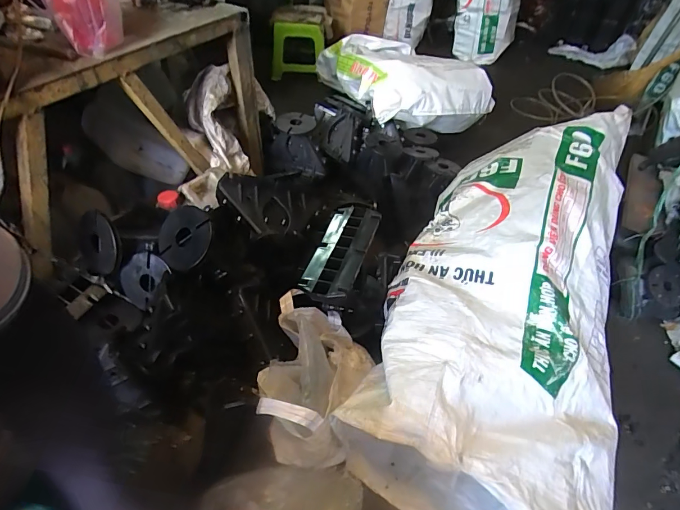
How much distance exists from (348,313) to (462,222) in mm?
321

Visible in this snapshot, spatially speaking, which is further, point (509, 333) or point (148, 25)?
point (148, 25)

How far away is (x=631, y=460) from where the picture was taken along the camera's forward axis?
0.774 metres

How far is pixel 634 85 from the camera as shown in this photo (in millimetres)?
1954

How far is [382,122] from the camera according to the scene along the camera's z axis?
1.376 m

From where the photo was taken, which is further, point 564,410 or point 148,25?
point 148,25

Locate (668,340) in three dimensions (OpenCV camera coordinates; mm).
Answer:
(811, 212, 974)

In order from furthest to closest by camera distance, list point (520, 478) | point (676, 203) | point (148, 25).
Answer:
point (676, 203) → point (148, 25) → point (520, 478)

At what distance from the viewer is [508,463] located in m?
0.490

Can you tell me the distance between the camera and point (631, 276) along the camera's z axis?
1.038 m

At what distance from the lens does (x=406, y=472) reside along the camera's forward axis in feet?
2.401

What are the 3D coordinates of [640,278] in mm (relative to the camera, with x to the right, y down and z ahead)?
(781, 61, 1026)

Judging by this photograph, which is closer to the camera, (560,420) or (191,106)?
(560,420)

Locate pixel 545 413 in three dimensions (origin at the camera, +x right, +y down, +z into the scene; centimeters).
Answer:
(30.4, 23.5, 58.5)

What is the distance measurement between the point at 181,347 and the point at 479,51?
2.480 m

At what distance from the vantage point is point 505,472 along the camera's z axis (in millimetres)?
485

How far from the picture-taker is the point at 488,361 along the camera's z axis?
581mm

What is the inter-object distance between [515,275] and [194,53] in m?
1.355

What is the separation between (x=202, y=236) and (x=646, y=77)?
2.281 m

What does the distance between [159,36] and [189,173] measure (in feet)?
1.143

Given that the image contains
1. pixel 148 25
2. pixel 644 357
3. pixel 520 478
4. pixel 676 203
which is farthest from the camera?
pixel 676 203

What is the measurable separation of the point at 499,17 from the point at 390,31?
630mm

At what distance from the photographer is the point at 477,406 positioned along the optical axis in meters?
0.548
